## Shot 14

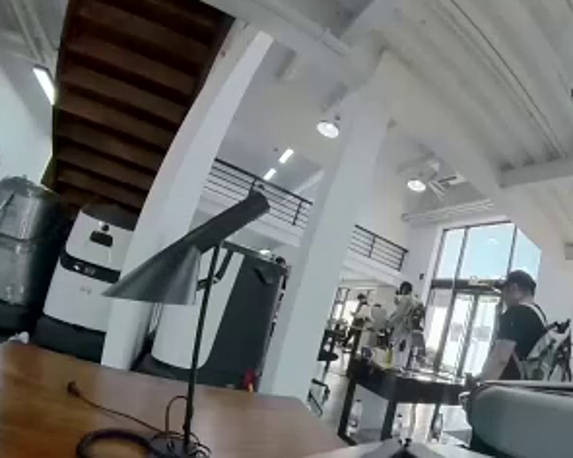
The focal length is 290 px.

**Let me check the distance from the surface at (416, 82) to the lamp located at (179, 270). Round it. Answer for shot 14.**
2.2 m

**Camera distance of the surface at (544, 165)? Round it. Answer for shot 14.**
1.9 m

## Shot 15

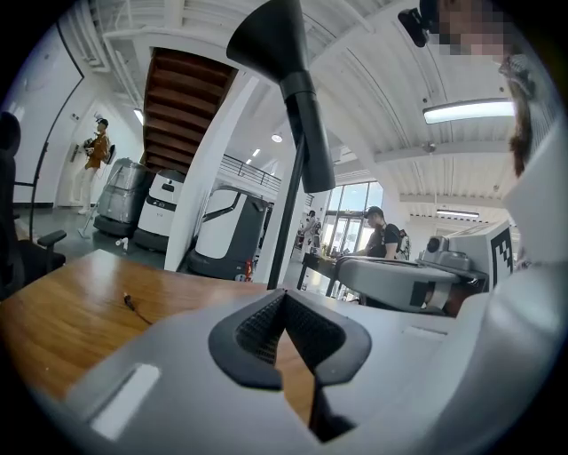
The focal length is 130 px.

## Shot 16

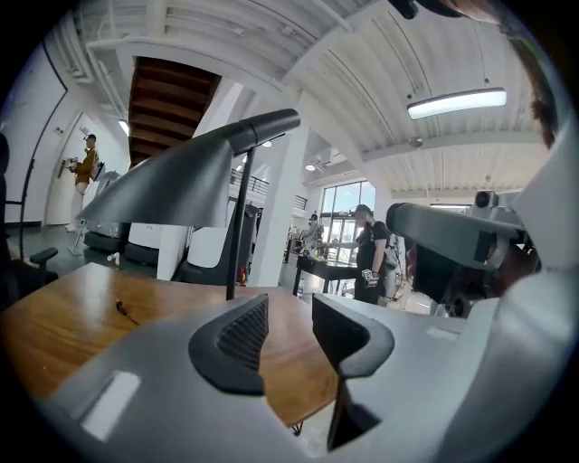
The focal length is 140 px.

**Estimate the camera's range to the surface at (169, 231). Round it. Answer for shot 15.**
1.4 m

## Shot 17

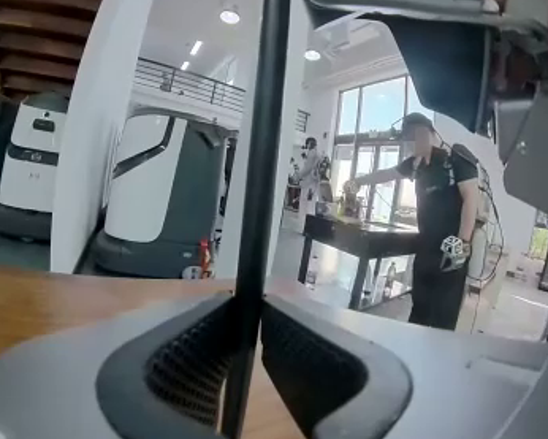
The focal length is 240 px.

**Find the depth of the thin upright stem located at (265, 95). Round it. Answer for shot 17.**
0.1 m

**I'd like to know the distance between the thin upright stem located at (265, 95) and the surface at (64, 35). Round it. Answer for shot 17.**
2.7 m

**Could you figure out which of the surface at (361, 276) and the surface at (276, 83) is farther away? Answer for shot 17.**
the surface at (361, 276)

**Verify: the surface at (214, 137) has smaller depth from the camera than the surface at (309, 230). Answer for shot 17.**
yes

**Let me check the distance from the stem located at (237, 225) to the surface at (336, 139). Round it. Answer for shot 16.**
2.3 m

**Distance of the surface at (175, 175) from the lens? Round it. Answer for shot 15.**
1.4 m

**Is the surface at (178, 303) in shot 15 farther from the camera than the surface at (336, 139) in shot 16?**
no

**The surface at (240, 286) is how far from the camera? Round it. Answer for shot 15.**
0.6 m

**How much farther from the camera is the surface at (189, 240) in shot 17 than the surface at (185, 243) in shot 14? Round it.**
0.9 m

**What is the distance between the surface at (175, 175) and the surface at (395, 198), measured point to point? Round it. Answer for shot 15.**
4.8 m

